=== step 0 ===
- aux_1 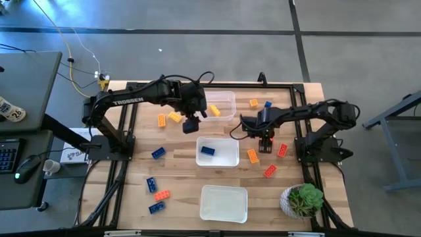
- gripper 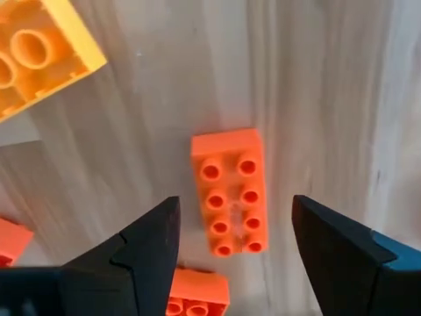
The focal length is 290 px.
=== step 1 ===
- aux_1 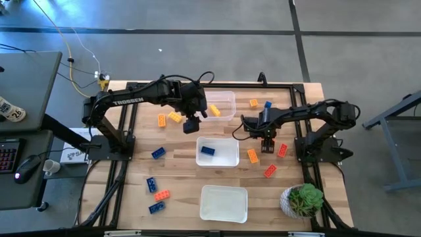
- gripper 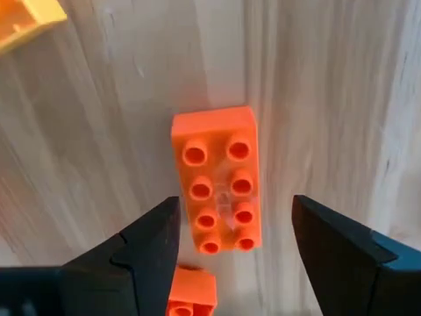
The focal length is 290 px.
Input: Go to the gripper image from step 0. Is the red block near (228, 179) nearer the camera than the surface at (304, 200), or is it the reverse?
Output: the surface at (304, 200)
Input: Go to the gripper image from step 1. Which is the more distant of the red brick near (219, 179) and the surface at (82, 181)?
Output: the surface at (82, 181)
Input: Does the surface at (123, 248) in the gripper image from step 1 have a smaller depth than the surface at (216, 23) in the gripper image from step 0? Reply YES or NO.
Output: YES
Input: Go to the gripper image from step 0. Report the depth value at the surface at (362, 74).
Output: about 13.1 cm
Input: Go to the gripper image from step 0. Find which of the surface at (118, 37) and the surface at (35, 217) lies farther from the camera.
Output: the surface at (35, 217)
